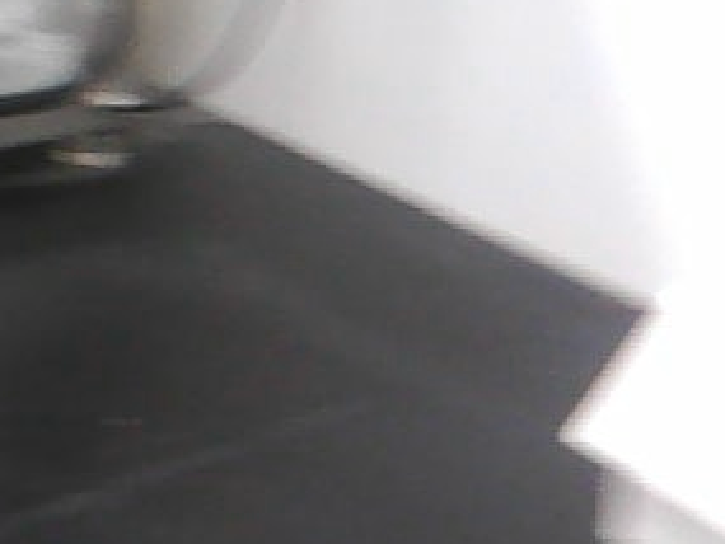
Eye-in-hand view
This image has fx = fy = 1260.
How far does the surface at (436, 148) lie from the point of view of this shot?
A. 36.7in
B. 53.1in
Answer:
A. 36.7in
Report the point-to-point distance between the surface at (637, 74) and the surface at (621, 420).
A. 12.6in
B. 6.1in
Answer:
A. 12.6in
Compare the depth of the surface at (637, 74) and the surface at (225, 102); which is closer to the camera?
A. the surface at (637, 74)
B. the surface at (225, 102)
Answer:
A. the surface at (637, 74)
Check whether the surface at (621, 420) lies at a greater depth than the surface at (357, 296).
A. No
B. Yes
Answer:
A. No
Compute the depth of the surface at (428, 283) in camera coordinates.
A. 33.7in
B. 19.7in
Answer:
A. 33.7in
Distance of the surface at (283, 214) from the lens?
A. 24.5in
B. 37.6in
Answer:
B. 37.6in
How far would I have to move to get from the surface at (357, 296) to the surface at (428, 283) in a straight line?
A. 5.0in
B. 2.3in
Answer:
B. 2.3in
